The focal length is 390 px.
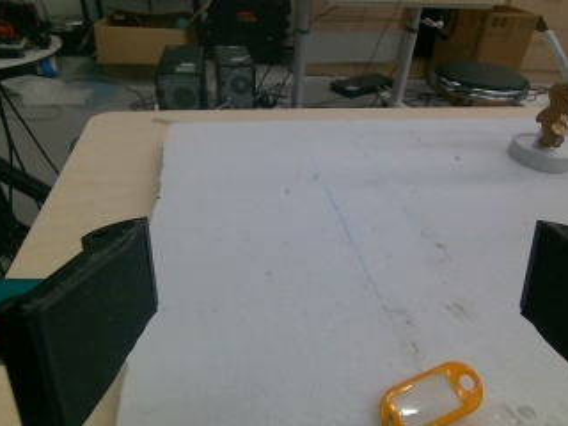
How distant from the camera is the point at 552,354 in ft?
0.65

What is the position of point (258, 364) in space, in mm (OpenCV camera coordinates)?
(-12, 74, 187)

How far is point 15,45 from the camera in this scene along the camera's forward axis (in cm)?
216.7

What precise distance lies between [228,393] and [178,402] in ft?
0.07

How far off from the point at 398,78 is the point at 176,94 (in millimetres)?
1185

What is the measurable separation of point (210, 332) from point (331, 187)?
162 mm

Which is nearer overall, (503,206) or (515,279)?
(515,279)

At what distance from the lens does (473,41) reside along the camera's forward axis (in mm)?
2189

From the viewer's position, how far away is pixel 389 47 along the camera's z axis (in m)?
2.42

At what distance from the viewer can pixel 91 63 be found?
2.68 m

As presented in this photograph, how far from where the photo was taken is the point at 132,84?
241.6cm

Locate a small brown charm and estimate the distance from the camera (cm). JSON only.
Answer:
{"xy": [556, 114], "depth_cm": 33.3}

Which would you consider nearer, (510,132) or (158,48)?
(510,132)

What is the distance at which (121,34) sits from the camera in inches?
92.37

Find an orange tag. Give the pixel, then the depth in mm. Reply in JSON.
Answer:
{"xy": [432, 402], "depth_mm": 165}

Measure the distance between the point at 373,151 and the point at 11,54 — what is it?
256.2 cm

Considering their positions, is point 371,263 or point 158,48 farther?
point 158,48

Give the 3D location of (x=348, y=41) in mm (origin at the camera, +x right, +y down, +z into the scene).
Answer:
(408, -1078, 2403)

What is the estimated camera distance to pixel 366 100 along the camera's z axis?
7.436 ft
